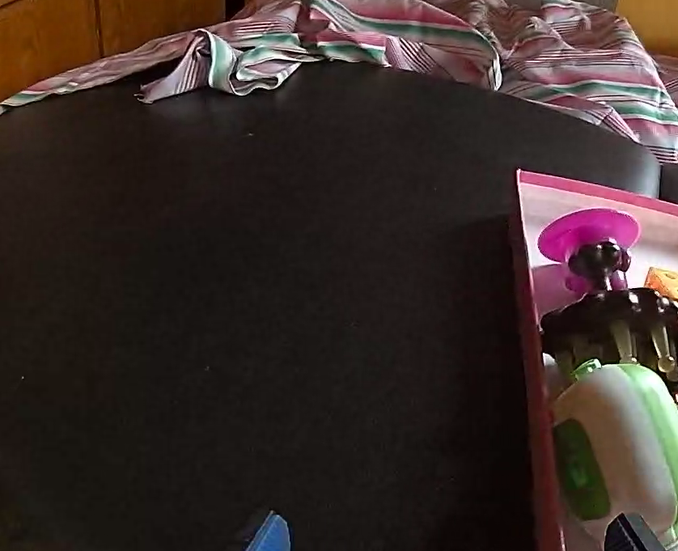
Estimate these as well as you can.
(1) Out of pixel (x=366, y=341) and the black table located at (x=207, y=270), which is closer in? Answer in a sentence.
Solution: Of pixel (x=366, y=341) and the black table located at (x=207, y=270), the lower depth value goes to pixel (x=366, y=341).
(2) What is the distance between the camera and pixel (x=459, y=329)? Tell me briefly.
Solution: Pixel (x=459, y=329) sits 238 mm from the camera.
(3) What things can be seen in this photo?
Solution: Black surface, striped cloth, pink box of assorted items, gripper tips, wooden panels
(4) Camera distance of pixel (x=217, y=178)? Tell me briefly.
Solution: The camera sees pixel (x=217, y=178) at a depth of 366 mm.
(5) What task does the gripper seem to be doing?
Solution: Possibly reaching toward a pink box of items
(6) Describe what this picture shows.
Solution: A gripper's tips show at the bottom edge over a dark surface, with a pink box holding a white and green object and other items on the right, and a striped cloth behind.
